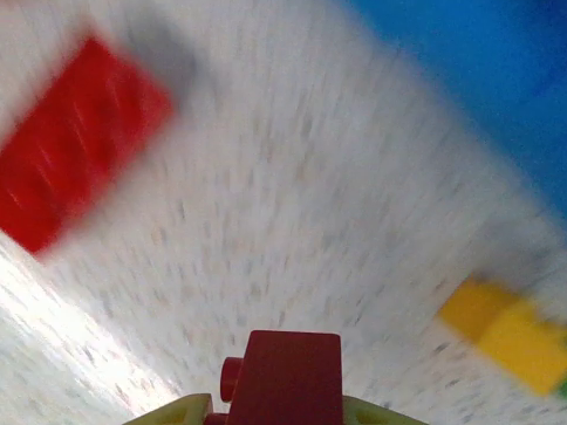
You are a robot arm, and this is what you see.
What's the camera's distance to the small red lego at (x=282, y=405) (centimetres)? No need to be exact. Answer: About 8 cm.
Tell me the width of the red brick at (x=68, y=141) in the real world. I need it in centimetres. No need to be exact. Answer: 3 cm, roughly.
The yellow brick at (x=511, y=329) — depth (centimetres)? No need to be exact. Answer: It's 14 cm away.
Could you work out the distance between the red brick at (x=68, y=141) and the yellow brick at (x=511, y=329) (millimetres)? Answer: They're about 147 mm apart.
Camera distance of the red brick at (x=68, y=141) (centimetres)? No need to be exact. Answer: 13 cm or so.
